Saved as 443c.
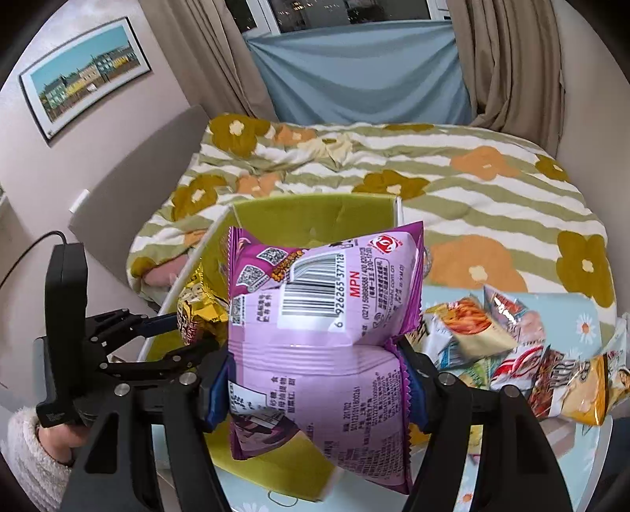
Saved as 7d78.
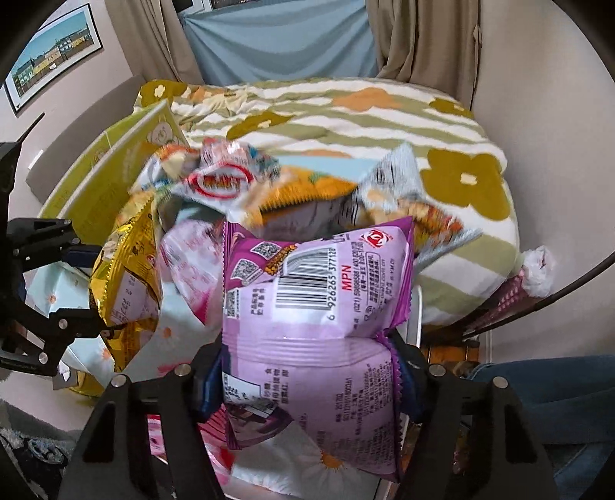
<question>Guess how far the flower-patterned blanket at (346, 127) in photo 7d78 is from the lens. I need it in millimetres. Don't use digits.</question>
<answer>Six hundred seventy-three millimetres.</answer>
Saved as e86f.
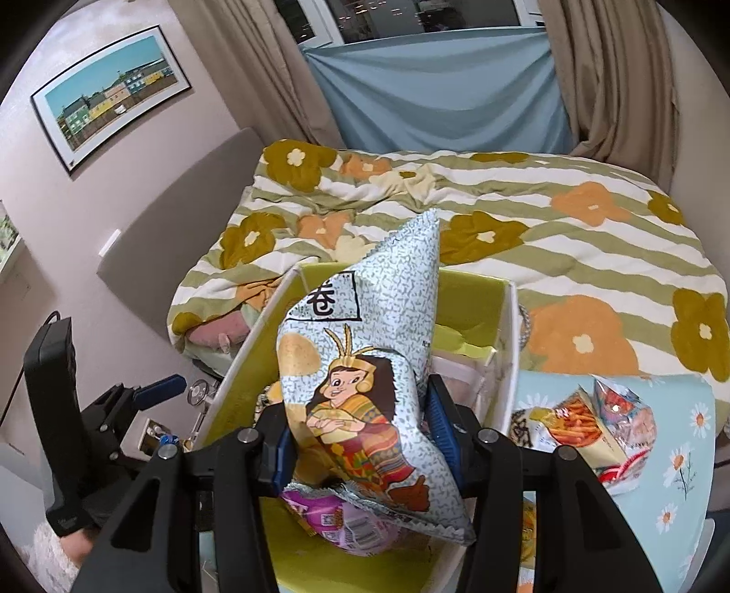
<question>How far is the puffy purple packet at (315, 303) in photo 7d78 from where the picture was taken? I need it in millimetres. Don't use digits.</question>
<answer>Sixty-nine millimetres.</answer>
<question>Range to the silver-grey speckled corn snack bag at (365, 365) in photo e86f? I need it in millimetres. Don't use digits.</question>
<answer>Ninety millimetres.</answer>
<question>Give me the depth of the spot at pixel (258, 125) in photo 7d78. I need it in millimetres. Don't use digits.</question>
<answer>Seven hundred forty-eight millimetres.</answer>
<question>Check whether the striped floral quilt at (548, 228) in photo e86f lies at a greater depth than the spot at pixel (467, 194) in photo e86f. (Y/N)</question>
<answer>N.</answer>
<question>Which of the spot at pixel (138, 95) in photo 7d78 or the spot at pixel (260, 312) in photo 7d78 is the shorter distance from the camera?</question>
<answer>The spot at pixel (260, 312) in photo 7d78.</answer>
